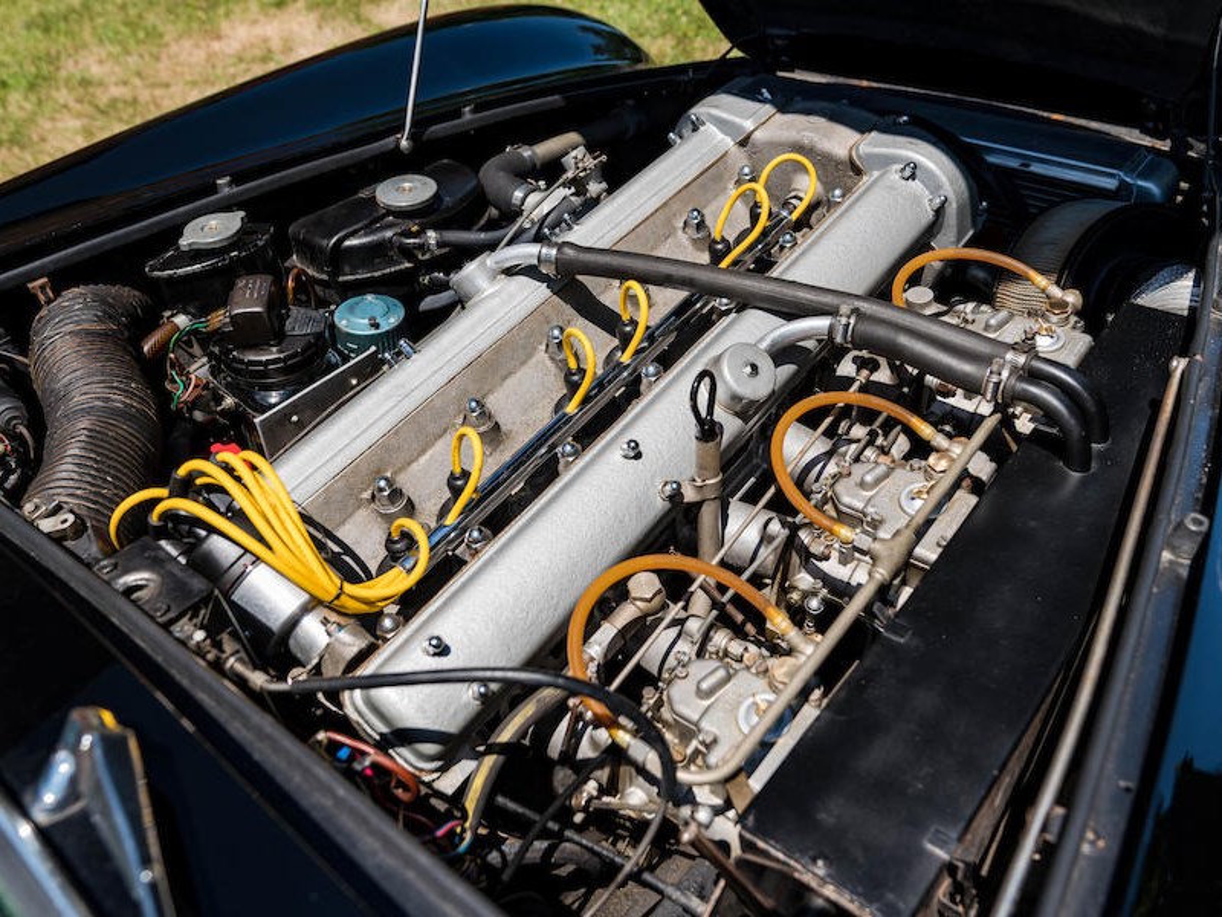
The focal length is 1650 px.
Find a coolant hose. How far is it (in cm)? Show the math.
Position in the image: (866, 320)
Edge pixels: (504, 251), (1100, 402)
Size in pixels = √((1100 − 504)² + (402 − 251)²) = 615 px
Real size ≈ 48.2 cm
Distance = focal length × real size / size in pixels = 1650 × 48.2 / 615 = 129.3 cm
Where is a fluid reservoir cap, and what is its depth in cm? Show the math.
Position in the image: (368, 324)
Edge pixels: (335, 332), (405, 314)
Size in pixels = √((405 − 335)² + (332 − 314)²) = 72 px
Real size ≈ 6.5 cm
Distance = focal length × real size / size in pixels = 1650 × 6.5 / 72 = 149.0 cm
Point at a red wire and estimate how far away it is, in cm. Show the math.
Position in the image: (382, 761)
Edge pixels: (326, 729), (419, 793)
Size in pixels = √((419 − 326)² + (793 − 729)²) = 113 px
Real size ≈ 7.9 cm
Distance = focal length × real size / size in pixels = 1650 × 7.9 / 113 = 115.4 cm
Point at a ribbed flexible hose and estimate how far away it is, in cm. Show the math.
Position in the image: (93, 402)
Edge pixels: (90, 286), (106, 549)
Size in pixels = √((106 − 90)² + (549 − 286)²) = 263 px
Real size ≈ 23.1 cm
Distance = focal length × real size / size in pixels = 1650 × 23.1 / 263 = 144.9 cm
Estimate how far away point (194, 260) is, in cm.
153.6
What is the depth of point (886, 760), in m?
1.071
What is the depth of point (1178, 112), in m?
1.586
